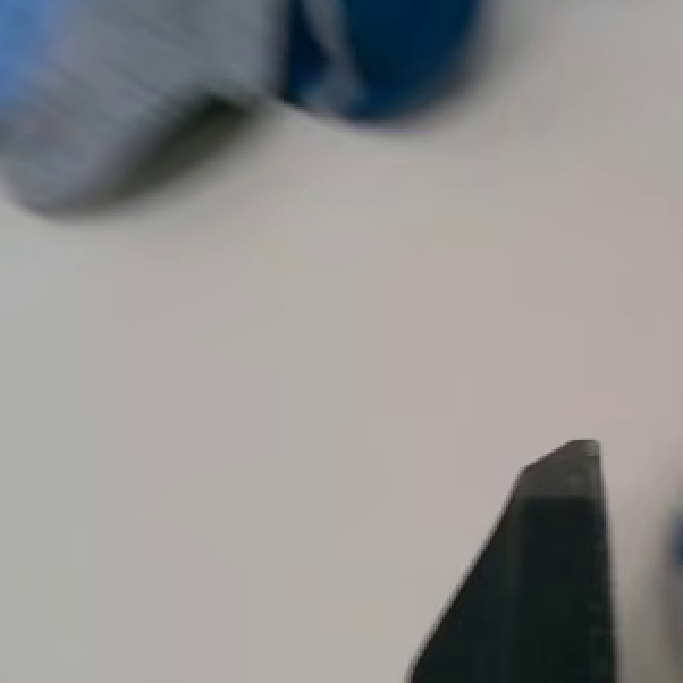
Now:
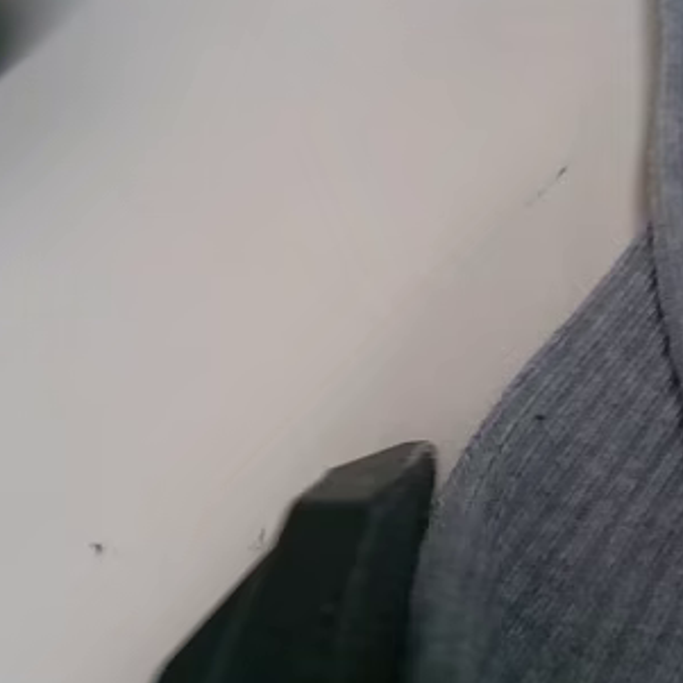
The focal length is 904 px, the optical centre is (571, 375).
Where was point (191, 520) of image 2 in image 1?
[636, 322]
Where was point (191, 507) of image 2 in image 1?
[636, 316]
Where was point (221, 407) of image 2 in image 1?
[655, 269]
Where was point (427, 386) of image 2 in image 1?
out of view
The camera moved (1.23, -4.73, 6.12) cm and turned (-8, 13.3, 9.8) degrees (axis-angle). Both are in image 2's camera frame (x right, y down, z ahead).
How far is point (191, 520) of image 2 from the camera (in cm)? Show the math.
Same point in image 1: (636, 322)
Lens distortion: small
With the camera's turn undone = (636, 322) rotated by (8, -13.3, -9.8) degrees = (403, 200)
Shift in y = 200 - 520 = -320 px
Pixels from centre = 200 - 375 = -175 px
Depth = (focal length * move down - pixels from centre * move ahead) / shift = (904 * (-4.73) - (-175) * 6.12) / (-320) = (-4275.92 - (-1071)) / (-320) = -3204.92 / (-320) = 10.0 cm
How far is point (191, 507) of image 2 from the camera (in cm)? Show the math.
Same point in image 1: (636, 316)
Lens distortion: small
With the camera's turn undone = (636, 316) rotated by (8, -13.3, -9.8) degrees = (402, 194)
Shift in y = 194 - 507 = -313 px
Pixels from centre = 194 - 375 = -181 px
Depth = (focal length * move down - pixels from centre * move ahead) / shift = (904 * (-4.73) - (-181) * 6.12) / (-313) = (-4275.92 - (-1107.72)) / (-313) = -3168.2 / (-313) = 10.1 cm
